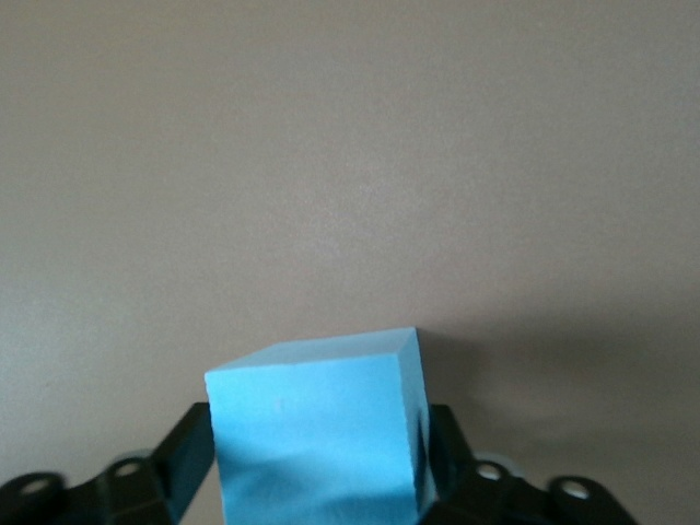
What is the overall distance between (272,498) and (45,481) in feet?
0.19

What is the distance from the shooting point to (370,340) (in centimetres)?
15.4

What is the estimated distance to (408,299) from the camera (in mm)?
178

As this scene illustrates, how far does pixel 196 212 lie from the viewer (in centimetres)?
20.4

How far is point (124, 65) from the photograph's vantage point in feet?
0.71

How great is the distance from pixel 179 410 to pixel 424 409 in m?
0.12

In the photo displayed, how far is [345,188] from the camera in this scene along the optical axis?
186mm

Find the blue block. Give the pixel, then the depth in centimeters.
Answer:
(317, 415), 12.1 centimeters

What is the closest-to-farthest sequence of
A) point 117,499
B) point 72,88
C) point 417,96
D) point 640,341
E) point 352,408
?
point 117,499
point 352,408
point 640,341
point 417,96
point 72,88

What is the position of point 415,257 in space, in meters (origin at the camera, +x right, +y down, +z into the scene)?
(0.026, -0.003, 0.178)

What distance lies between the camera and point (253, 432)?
126 millimetres

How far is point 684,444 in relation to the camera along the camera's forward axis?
152 mm

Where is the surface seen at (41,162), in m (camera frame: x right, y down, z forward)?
(-0.169, -0.055, 0.228)

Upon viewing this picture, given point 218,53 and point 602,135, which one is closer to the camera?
point 602,135

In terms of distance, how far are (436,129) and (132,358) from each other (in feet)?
0.59

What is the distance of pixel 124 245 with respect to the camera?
21.3cm

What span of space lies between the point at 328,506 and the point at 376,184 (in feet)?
0.40

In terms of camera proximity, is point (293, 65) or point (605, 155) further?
point (293, 65)
